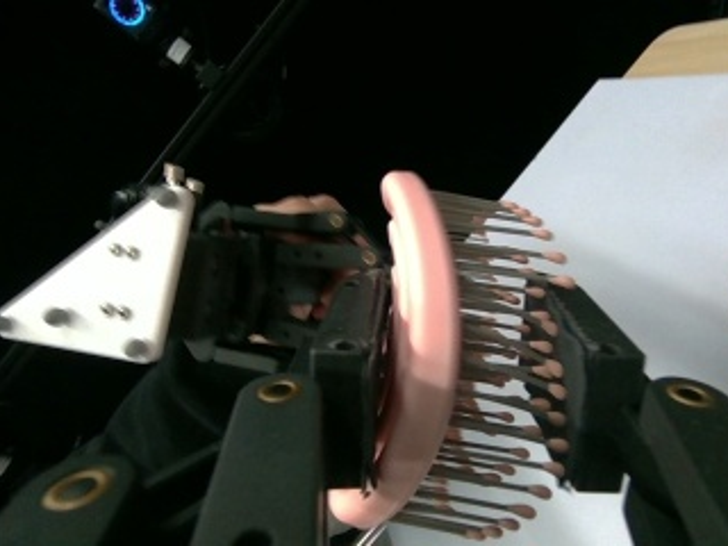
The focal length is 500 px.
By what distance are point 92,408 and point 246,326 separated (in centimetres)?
114.1

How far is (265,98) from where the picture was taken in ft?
3.523

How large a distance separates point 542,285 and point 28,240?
1.218m

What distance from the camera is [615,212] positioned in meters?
0.424

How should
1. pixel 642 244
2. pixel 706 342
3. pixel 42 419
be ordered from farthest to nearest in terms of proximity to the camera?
pixel 42 419 → pixel 642 244 → pixel 706 342

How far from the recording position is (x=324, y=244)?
226 mm

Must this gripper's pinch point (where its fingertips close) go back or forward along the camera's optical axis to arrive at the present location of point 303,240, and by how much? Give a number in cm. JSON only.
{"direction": "forward", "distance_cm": 12.1}

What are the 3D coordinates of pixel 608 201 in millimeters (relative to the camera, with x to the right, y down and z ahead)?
(226, -66, 439)

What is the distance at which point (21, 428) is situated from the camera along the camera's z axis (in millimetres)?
1145

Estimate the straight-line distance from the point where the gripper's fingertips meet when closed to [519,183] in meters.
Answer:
0.508

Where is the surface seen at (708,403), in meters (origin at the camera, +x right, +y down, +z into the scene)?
(0.045, 0.017, 0.061)

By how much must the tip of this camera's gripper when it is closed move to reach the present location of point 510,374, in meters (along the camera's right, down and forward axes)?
(0.008, 0.012, -0.025)

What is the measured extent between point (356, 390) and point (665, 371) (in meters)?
0.309

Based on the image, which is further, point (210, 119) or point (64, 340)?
point (210, 119)

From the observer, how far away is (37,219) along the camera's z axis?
41.85 inches

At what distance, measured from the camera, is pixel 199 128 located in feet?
3.378

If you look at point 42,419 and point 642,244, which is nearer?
point 642,244

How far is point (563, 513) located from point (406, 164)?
39.17 inches

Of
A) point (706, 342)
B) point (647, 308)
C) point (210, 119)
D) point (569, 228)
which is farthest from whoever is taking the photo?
point (210, 119)

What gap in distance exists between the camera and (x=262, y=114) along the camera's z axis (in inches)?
42.63

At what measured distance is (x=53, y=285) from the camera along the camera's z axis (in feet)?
0.634

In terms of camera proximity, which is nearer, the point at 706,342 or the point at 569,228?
the point at 706,342

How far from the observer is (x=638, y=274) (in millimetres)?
367

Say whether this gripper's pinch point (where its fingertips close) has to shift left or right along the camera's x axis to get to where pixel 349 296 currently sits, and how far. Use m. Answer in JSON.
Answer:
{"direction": "left", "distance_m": 0.021}

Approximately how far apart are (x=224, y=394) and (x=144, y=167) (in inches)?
35.41

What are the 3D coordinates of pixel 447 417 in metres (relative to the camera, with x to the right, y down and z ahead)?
(0.014, 0.024, 0.080)

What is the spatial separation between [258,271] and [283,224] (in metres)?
0.025
